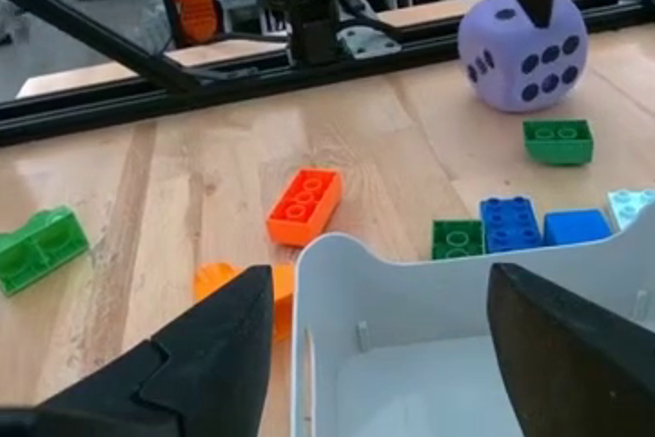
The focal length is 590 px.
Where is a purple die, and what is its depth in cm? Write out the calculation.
Location: (523, 58)
Edge pixels: (459, 50), (586, 50)
Size in pixels = 586 - 459 = 127 px
Physical size ≈ 9.9 cm
Distance from the camera = focal length * physical size / size in pixels = 590 * 9.9 / 127 = 46.0 cm
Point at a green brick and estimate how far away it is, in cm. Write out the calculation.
Location: (22, 254)
Edge pixels: (22, 227), (49, 272)
Size in pixels = sqrt((49 - 22)^2 + (272 - 227)^2) = 52 px
Physical size ≈ 3.6 cm
Distance from the camera = focal length * physical size / size in pixels = 590 * 3.6 / 52 = 40.8 cm
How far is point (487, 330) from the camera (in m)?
0.308
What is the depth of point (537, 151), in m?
0.435
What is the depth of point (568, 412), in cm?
7.7
